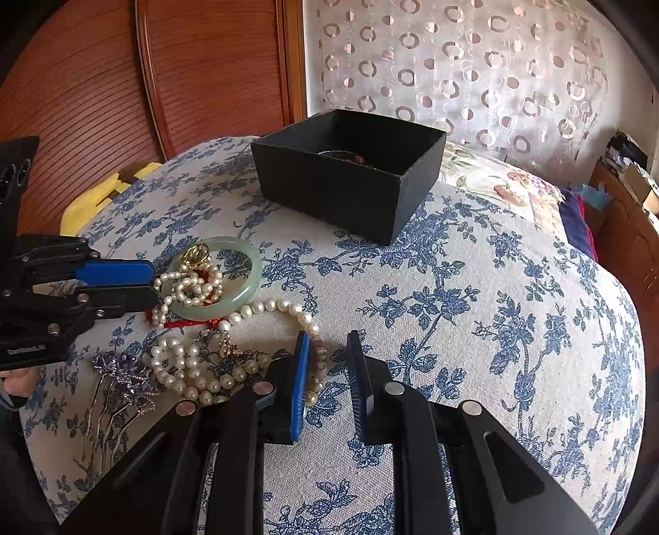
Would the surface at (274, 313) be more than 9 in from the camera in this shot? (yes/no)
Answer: no
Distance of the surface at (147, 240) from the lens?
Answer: around 7.8 in
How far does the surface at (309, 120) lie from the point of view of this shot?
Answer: around 8.6 in
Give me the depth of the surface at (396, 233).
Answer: around 6.7 in
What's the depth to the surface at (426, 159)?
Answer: around 6.2 in
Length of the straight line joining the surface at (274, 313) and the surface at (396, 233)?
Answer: around 3.9 in
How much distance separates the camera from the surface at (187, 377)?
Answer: around 4.6 in
